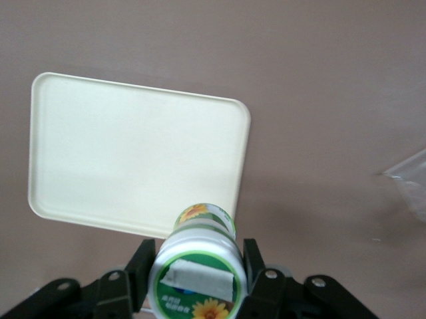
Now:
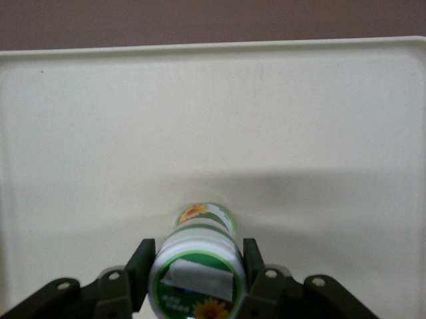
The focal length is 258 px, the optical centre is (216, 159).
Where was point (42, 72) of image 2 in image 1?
[65, 83]
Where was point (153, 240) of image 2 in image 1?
on the gripper
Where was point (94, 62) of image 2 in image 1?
[90, 83]
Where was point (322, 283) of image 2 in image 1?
on the gripper
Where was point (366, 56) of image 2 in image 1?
[216, 103]
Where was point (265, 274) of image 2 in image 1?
on the gripper
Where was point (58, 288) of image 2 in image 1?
on the gripper
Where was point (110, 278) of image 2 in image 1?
on the gripper
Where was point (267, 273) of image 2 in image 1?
on the gripper
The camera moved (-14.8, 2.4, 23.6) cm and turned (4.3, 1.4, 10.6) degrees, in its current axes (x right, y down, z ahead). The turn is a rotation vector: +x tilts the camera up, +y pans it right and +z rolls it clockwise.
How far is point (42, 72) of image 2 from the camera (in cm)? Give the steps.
Same point in image 1: (65, 83)
Lens distortion: small
With the camera's turn undone = (65, 83) rotated by (-4.3, -1.4, -10.6) degrees = (49, 132)
Disparity in y = 132 - 72 = 60 px
Pixels from centre = 132 - 159 = -27 px
Depth = (focal length * move down - pixels from centre * move ahead) / disparity = (258 * 2.4 - (-27) * 23.6) / 60 = (619.2 - (-637.2)) / 60 = 1256.4 / 60 = 20.9 cm
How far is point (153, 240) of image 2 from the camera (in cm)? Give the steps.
Same point in image 1: it moves with the camera, so can't triangulate
Depth by eye ≈ 14.3 cm
